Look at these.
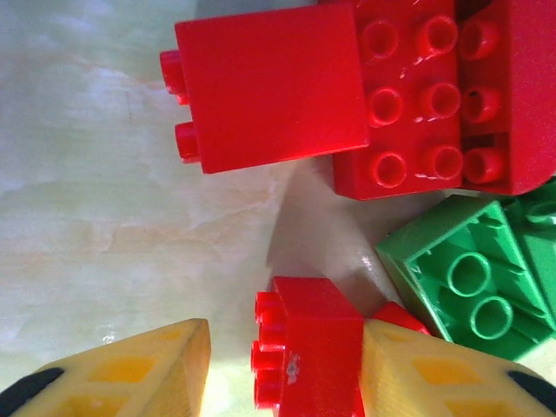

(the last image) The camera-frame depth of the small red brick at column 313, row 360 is 8.2 cm.
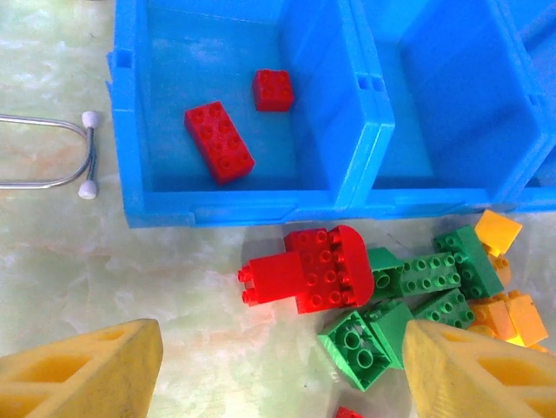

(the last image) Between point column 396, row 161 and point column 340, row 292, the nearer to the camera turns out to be point column 340, row 292.
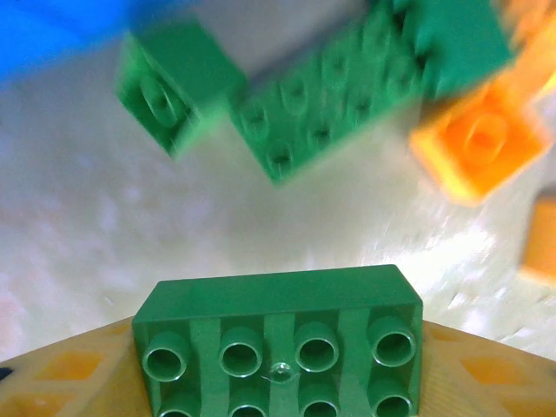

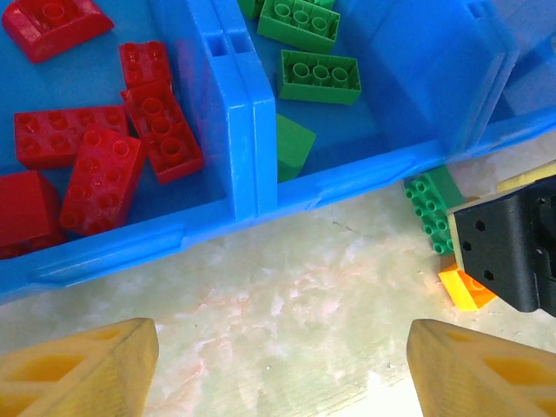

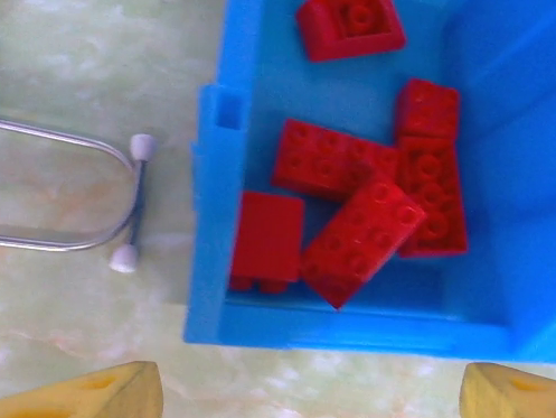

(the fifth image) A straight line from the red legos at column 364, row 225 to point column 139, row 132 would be 12.6 cm long.
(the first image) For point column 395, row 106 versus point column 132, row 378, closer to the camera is point column 132, row 378.
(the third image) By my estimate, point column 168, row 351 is 7.3 cm from the camera.
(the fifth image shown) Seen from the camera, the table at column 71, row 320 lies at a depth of 20.7 cm.
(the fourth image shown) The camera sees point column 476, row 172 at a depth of 30.5 cm.
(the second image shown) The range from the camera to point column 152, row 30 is 31.2 cm.
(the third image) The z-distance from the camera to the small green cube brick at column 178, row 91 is 10.7 cm.
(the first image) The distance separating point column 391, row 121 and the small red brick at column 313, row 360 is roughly 6.2 cm.
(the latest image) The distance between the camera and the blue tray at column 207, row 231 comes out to 12.4 cm.
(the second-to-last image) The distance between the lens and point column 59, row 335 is 19.9 cm.
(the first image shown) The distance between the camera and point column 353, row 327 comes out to 8.3 cm.
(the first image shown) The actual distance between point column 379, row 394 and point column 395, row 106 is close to 6.9 cm.
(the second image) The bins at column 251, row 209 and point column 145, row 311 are 10.5 cm apart.
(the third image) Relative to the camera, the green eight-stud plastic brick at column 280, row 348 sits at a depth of 7.3 cm.
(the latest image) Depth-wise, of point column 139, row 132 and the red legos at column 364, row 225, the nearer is the red legos at column 364, row 225.
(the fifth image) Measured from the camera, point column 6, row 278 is 20.7 cm away.
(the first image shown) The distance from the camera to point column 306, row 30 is 7.2 cm.
